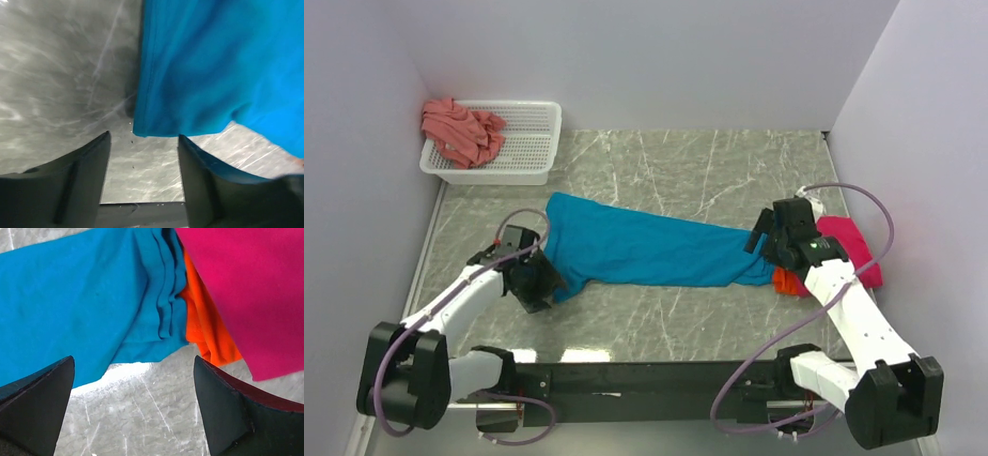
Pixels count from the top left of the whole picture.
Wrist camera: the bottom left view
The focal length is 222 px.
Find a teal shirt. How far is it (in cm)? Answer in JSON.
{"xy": [57, 303], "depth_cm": 26.0}
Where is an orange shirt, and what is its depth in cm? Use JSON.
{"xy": [204, 331], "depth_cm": 21.0}
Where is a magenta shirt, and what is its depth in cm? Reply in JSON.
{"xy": [248, 275], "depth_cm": 16.2}
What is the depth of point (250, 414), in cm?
7.1
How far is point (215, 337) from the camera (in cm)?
21.1
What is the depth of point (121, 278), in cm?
23.3
